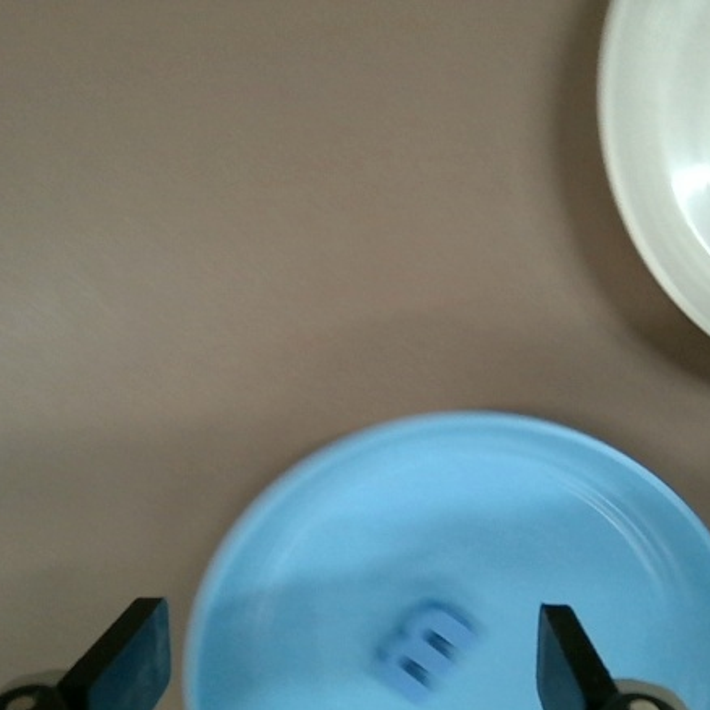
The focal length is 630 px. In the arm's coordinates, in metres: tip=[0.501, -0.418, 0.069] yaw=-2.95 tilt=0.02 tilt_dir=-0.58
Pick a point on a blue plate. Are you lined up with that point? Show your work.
Blue plate: pixel (427, 534)
Spot straight below the gripper: (368, 550)
Offset right in the image: about 0.022 m
Offset up in the image: about 0.006 m
Image right, in the arm's axes = (cos(yaw), sin(yaw)) = (cos(-2.95), sin(-2.95)) = (-0.982, -0.190)
Image up, in the arm's axes = (-sin(yaw), cos(yaw)) = (0.190, -0.982)
Move = offset right * image right + offset up * image up = 0.022 * (-0.982, -0.190) + 0.006 * (0.190, -0.982) = (-0.020, -0.010) m
Target = tip + move = (0.501, -0.418) + (-0.020, -0.010) = (0.481, -0.428) m
Distance to move = sqrt((-0.020)^2 + (-0.010)^2) = 0.022 m
Lined up (within 0.02 m)? 0.022 >= 0.02, so no
